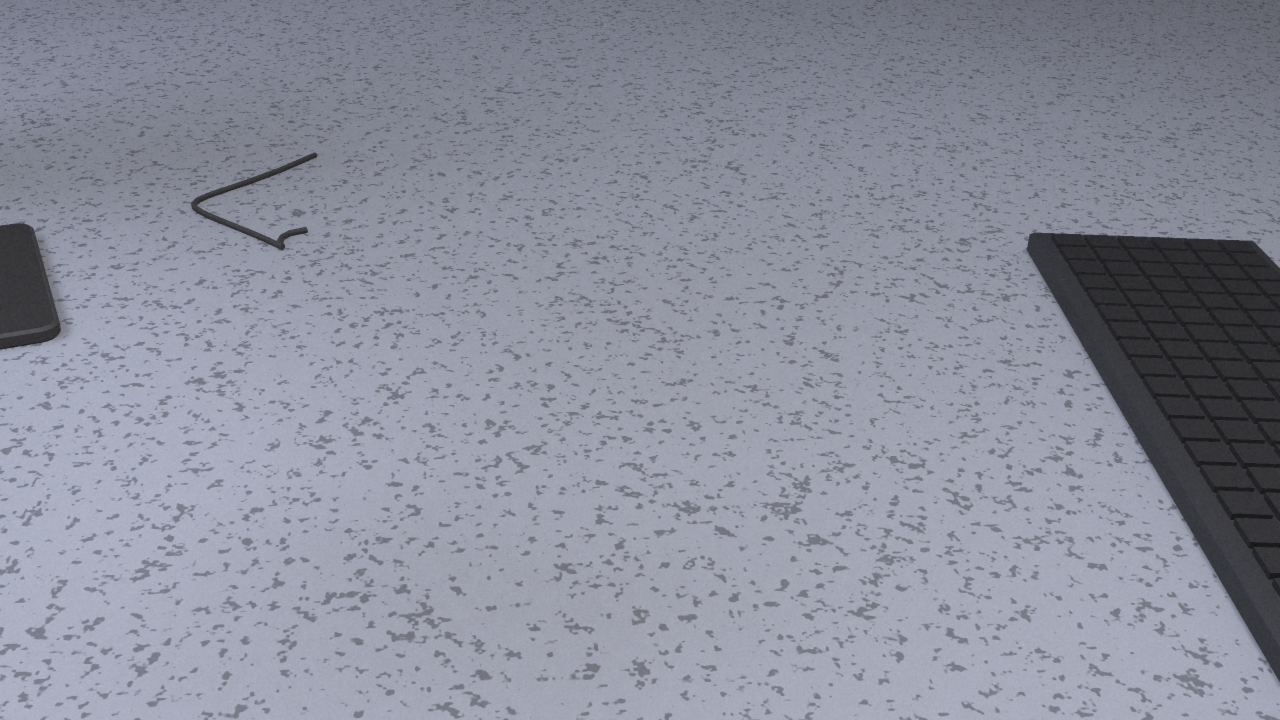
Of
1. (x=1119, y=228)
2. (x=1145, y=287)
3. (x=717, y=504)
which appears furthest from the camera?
(x=1119, y=228)

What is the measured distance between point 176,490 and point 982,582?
318 mm

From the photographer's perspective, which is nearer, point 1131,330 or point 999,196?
point 1131,330

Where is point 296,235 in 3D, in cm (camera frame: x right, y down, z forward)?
(-19.7, -7.1, 78.0)

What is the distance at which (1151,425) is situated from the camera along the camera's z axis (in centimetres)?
59.2

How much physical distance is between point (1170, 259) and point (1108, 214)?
0.11 meters

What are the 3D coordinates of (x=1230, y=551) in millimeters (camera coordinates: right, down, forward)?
(221, 72, 509)

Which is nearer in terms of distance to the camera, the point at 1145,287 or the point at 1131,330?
the point at 1131,330

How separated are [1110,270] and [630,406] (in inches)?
11.38

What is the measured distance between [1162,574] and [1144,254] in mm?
284

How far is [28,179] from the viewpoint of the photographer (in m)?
0.84

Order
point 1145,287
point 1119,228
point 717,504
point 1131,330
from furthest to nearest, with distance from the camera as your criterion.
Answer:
1. point 1119,228
2. point 1145,287
3. point 1131,330
4. point 717,504

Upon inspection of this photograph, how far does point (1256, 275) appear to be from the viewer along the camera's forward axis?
73.2 cm

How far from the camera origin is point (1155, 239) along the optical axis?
2.534 ft

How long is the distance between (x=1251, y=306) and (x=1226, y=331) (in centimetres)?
3.7

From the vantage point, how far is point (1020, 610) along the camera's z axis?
496 millimetres

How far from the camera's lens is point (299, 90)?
102.5cm

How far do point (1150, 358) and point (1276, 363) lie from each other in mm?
59

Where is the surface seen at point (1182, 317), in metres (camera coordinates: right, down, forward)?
(0.272, -0.021, 0.682)

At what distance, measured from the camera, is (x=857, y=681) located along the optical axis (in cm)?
45.9

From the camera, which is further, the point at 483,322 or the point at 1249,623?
the point at 483,322

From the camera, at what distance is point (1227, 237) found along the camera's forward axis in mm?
824

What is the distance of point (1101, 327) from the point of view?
2.217 ft
